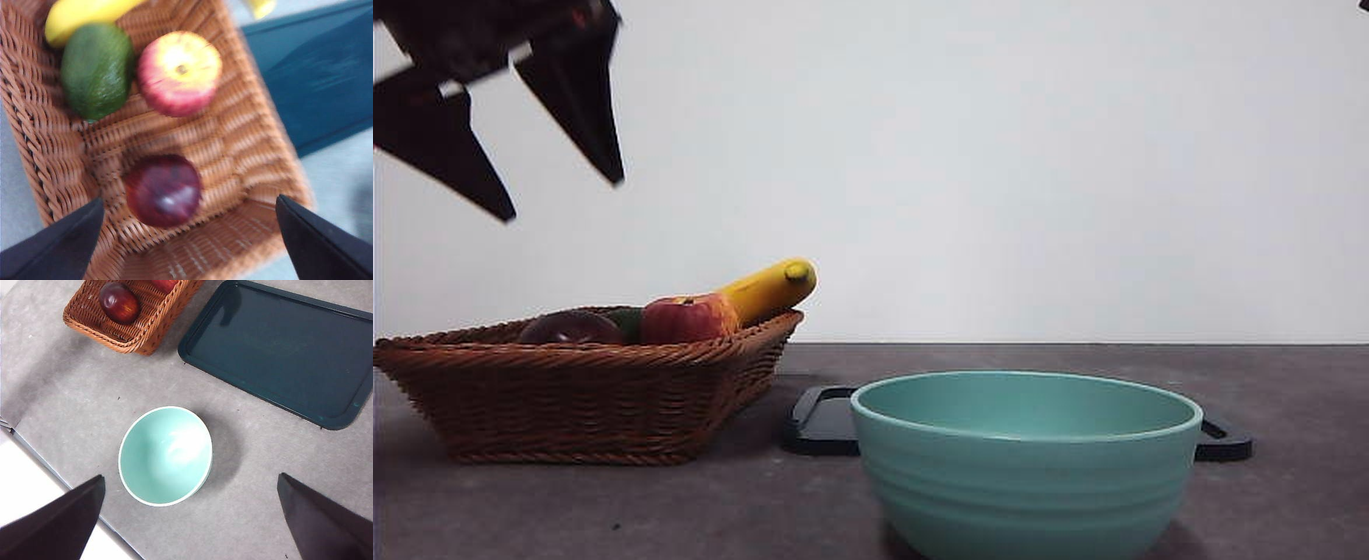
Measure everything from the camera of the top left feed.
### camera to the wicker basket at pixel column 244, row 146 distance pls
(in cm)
Roughly 25.3cm.

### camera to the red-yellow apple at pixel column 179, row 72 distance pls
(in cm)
Roughly 20.8cm.

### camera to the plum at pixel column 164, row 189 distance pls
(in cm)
Roughly 19.2cm.

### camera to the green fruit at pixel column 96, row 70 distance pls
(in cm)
Roughly 20.6cm.

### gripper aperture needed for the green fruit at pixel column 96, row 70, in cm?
Around 5.6cm across.

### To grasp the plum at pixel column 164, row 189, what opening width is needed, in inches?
2.3in

